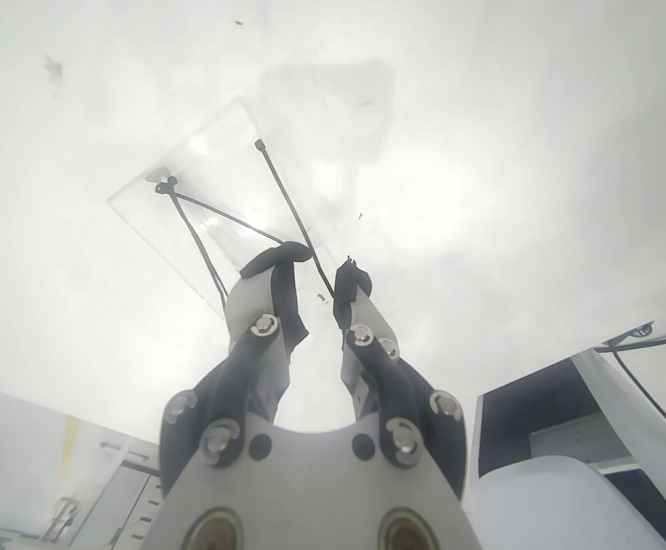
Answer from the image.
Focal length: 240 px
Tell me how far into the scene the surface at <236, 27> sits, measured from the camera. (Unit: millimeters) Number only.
112
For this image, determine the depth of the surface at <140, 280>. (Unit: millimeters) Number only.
202
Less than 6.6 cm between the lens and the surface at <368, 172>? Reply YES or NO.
NO
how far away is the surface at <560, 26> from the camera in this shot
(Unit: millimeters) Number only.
110
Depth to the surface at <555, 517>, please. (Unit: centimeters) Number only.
24.7
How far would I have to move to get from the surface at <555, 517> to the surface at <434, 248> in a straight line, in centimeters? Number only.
30.2
